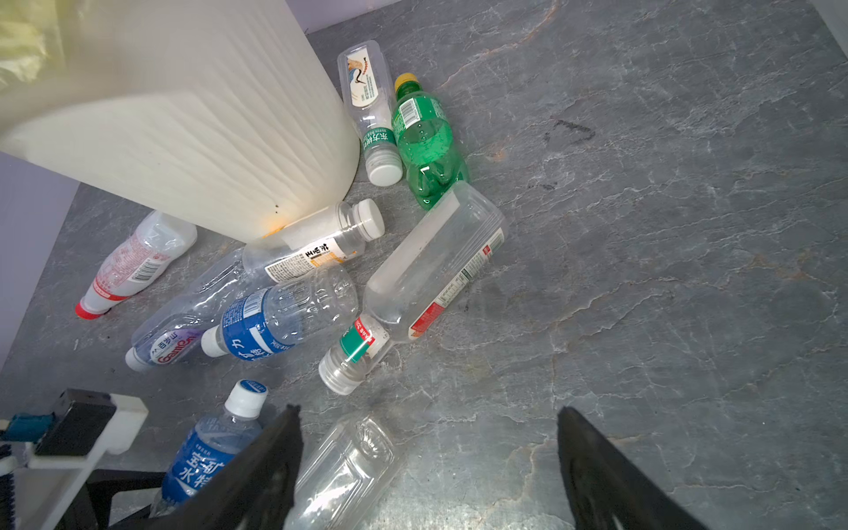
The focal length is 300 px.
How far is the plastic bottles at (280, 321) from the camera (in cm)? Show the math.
Actual span ~ 6.0 cm
Opposite edges: (266, 288), (291, 347)
Span in the image = sqrt((291 - 266)**2 + (347 - 288)**2) = 64 px
Distance = focal length * actual span / span in the image = 300 * 6.0 / 64 = 28.1 cm
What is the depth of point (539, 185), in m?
0.308
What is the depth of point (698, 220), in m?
0.257
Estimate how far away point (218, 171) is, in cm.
24.8
